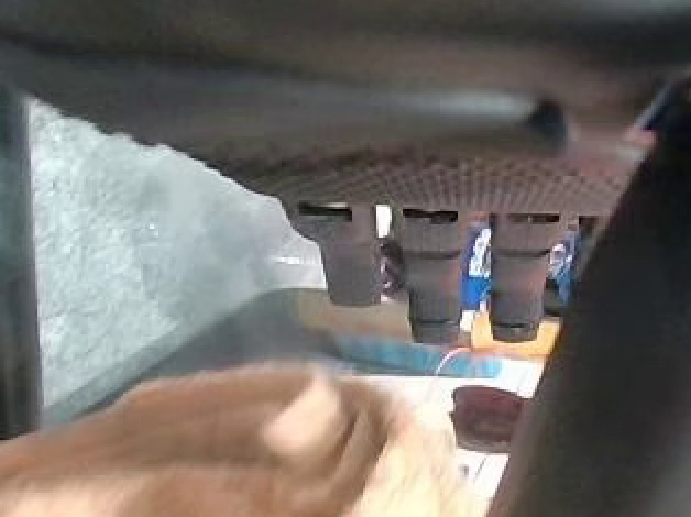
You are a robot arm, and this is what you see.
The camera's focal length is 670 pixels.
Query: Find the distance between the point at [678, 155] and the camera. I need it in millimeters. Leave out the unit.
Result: 59
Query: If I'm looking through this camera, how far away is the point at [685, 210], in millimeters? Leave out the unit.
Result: 58
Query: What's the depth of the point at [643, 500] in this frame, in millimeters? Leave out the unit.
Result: 59
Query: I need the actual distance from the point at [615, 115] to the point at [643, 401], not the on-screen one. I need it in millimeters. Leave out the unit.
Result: 27
